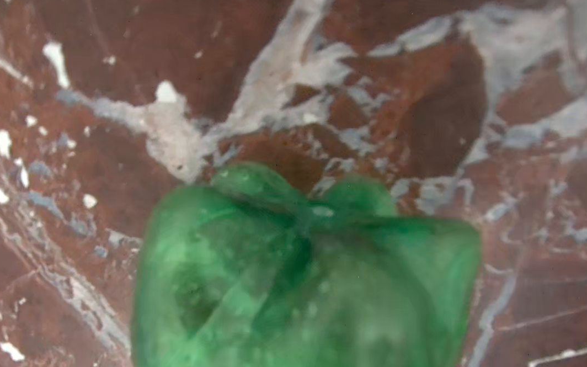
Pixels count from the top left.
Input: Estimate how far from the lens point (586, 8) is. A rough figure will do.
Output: 9 centimeters or so.
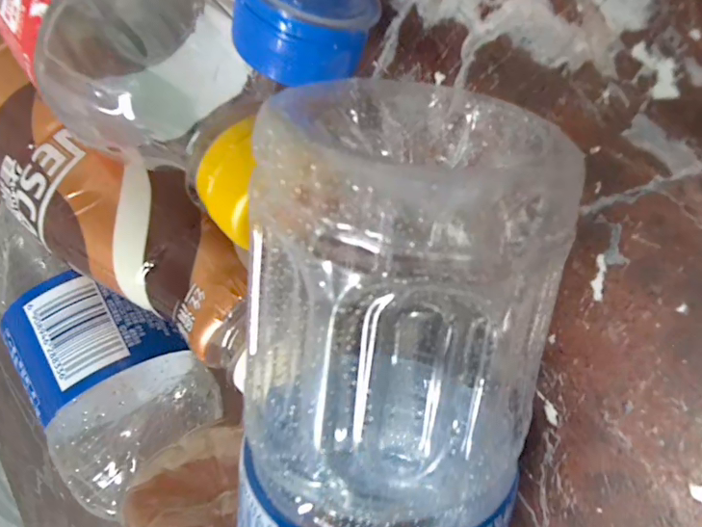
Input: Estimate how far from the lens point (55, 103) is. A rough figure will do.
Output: 18 centimeters or so.
